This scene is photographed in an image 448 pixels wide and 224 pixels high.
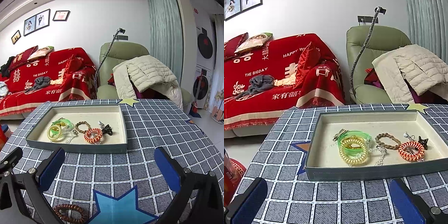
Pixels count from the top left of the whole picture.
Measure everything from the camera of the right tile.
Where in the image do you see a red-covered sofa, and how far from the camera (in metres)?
(254, 85), 1.278 metres

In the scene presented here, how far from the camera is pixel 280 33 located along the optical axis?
5.454 ft

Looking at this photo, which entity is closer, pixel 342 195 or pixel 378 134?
pixel 342 195

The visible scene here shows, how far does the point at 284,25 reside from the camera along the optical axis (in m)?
1.62

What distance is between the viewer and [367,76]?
1.14m

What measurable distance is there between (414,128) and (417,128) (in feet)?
0.05

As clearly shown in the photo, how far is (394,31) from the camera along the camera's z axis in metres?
1.32

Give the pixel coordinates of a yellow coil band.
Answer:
[353,151]

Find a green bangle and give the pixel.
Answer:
(363, 134)

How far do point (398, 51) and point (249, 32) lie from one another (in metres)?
1.92

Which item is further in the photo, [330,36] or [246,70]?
[330,36]

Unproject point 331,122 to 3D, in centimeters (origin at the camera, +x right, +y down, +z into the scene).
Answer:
(-1.2, 3.0, 42.5)

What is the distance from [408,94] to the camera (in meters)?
0.71

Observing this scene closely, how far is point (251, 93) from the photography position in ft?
3.97

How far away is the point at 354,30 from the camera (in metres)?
1.26

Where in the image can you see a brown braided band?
(387,140)

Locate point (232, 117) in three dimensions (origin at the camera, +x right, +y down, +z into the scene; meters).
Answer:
(-0.908, 0.015, 1.083)

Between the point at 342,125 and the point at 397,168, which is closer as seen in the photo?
the point at 397,168

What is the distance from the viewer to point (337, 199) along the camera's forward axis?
0.20 metres

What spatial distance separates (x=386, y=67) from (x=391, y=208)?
83.1 centimetres

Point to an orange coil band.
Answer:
(411, 151)

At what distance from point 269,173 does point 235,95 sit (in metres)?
1.70

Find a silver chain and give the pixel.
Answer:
[381,158]
